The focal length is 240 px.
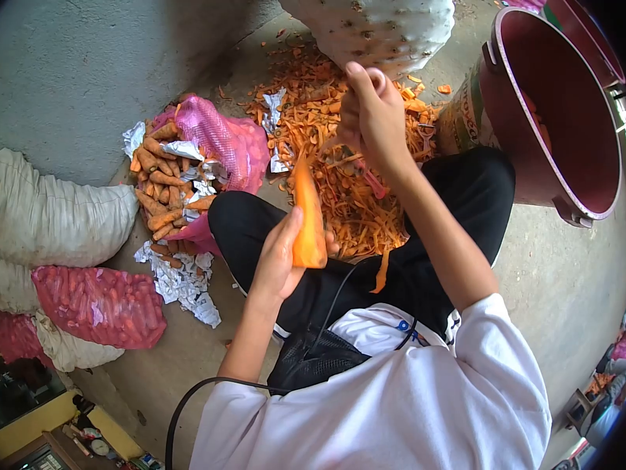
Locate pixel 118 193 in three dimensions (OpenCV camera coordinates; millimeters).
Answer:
(-868, -190, 812)

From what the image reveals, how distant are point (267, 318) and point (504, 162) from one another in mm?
432

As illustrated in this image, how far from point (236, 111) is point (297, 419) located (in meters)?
0.954

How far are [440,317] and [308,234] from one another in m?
0.262

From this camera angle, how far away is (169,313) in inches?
38.82

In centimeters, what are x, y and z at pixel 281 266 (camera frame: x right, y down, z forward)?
(-3.7, 3.7, 28.5)

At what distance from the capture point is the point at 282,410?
0.816 feet

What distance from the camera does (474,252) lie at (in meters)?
0.239

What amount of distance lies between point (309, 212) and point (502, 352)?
0.294 metres

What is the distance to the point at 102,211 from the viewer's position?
2.297 feet

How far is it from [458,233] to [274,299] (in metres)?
0.242

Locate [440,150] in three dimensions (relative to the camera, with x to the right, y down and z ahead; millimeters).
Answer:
(420, -271, 673)

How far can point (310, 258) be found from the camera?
0.293 metres

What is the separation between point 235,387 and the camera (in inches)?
11.58

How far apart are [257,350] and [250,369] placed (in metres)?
0.038

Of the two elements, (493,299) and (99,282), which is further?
(99,282)

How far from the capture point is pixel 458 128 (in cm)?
48.0

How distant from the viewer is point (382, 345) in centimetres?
33.3

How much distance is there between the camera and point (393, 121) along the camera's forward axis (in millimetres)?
214
